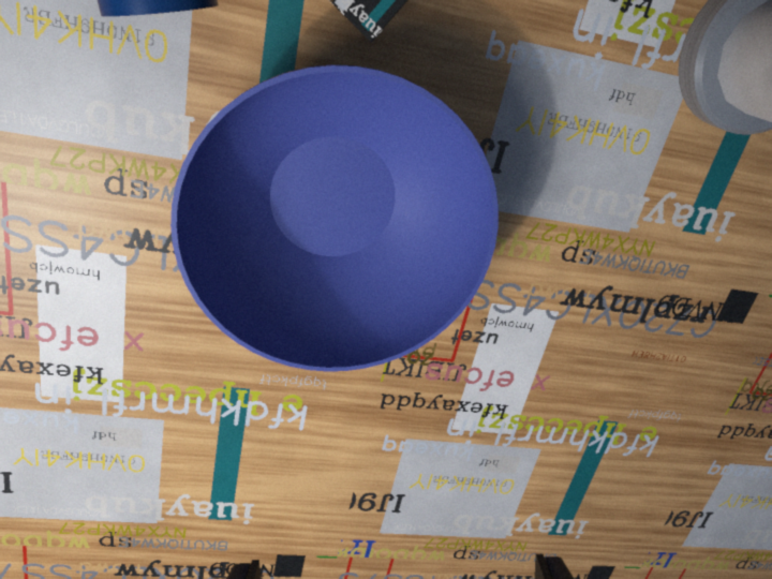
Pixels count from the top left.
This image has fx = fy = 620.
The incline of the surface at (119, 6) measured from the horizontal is 29 degrees.
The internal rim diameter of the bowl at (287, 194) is 165 mm.
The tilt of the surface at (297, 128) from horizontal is 36 degrees.
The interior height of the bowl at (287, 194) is 60 mm.
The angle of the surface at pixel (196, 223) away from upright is 28 degrees.
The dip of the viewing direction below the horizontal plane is 62 degrees.
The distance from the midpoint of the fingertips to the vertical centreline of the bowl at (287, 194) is 7 mm.
